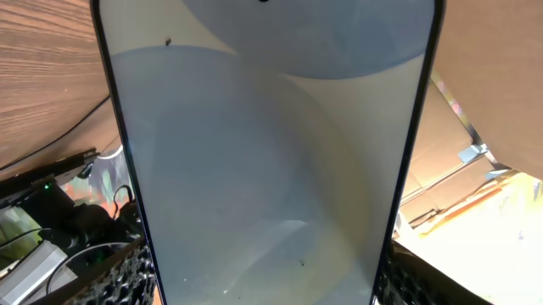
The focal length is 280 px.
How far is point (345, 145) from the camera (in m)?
0.069
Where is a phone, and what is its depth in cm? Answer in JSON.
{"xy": [268, 88], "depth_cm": 6.3}
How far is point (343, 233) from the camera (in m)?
0.079
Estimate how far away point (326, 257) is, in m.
0.083
